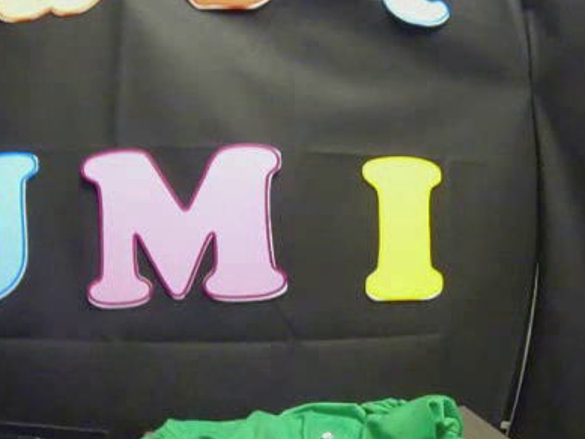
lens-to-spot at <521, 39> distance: 995 mm.
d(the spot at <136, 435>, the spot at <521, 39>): 1260 mm.
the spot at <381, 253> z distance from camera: 896 mm.
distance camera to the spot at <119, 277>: 824 mm.
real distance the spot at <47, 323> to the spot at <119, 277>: 168 mm.
